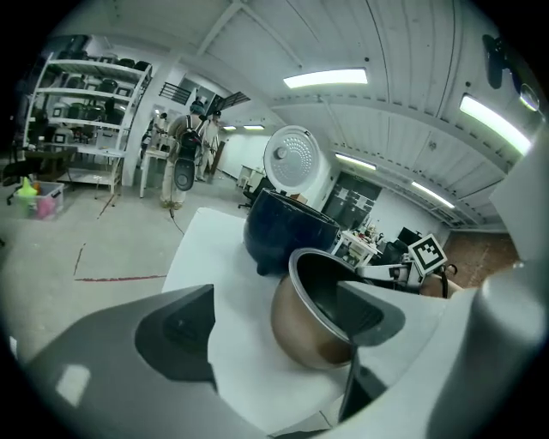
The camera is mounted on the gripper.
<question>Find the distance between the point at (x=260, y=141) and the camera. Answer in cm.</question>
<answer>Approximately 427.5 centimetres</answer>
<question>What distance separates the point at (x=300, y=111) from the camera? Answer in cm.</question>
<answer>Approximately 255.2 centimetres</answer>
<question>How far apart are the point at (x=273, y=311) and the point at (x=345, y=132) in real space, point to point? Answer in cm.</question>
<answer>Approximately 372.8 centimetres</answer>
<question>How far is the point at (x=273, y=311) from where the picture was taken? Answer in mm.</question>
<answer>Approximately 203 millimetres</answer>
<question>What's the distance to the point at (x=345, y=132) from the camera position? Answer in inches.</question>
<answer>Approximately 101.5 inches</answer>
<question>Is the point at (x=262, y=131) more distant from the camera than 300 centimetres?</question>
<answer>Yes</answer>
